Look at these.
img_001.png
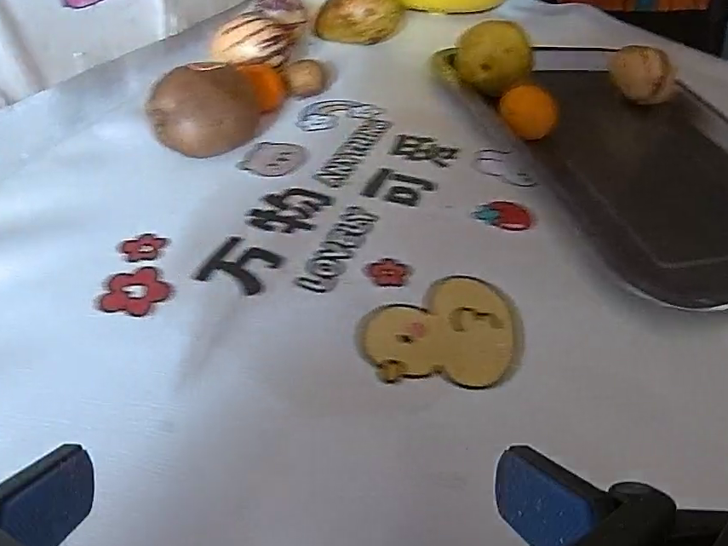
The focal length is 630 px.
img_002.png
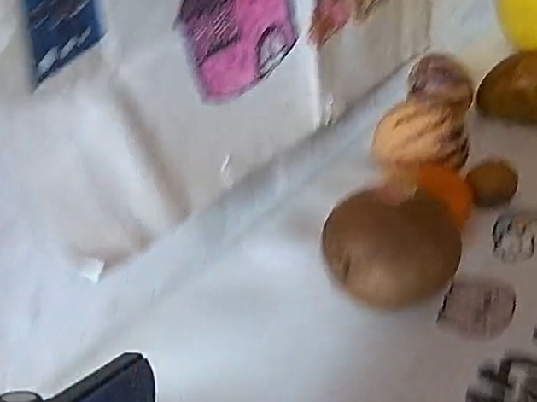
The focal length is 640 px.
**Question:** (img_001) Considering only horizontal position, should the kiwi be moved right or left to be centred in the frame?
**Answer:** right

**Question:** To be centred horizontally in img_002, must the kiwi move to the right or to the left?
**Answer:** left

